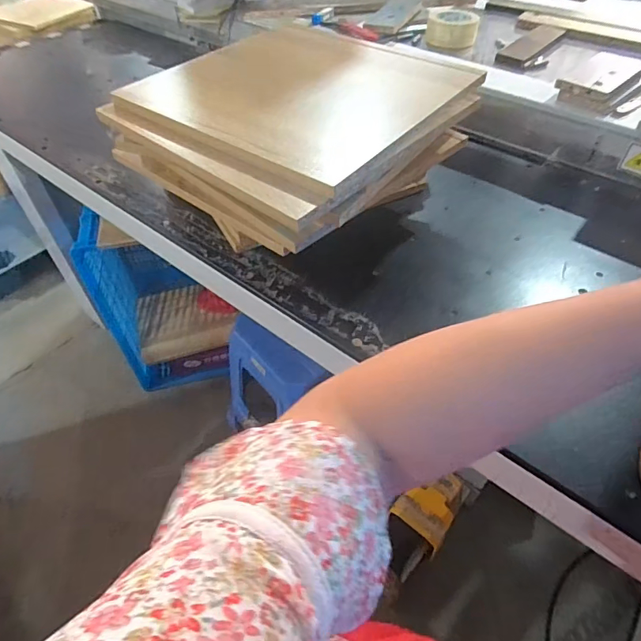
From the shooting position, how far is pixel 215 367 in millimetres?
1659

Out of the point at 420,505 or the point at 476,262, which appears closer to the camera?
the point at 476,262

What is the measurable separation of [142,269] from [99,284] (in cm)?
33.6

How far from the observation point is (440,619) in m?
1.16

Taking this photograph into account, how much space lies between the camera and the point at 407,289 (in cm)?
65.1

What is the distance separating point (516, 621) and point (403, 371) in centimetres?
125.6

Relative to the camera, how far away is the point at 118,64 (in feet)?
4.09

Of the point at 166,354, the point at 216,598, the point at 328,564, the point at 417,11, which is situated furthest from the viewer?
the point at 166,354

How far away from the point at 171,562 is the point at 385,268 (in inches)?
22.14

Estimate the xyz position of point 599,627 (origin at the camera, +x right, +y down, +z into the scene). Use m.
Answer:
(0.691, 0.759, 1.112)

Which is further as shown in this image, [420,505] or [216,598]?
[420,505]

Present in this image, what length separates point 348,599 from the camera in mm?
192

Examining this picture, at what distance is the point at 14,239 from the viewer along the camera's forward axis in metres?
1.94

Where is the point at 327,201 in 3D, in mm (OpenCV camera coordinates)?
(7, -122, 464)

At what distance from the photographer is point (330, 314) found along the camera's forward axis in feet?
2.04

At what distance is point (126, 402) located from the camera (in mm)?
1570

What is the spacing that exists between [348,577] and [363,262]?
1.794 feet

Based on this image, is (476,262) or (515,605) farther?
(515,605)

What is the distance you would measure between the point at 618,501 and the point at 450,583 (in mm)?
929

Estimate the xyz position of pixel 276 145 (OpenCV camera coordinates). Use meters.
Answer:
(-0.050, -0.199, 0.509)

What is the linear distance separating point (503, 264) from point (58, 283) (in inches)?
75.59

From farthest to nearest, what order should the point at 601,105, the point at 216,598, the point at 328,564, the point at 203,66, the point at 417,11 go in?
1. the point at 417,11
2. the point at 601,105
3. the point at 203,66
4. the point at 328,564
5. the point at 216,598

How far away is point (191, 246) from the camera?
722 mm
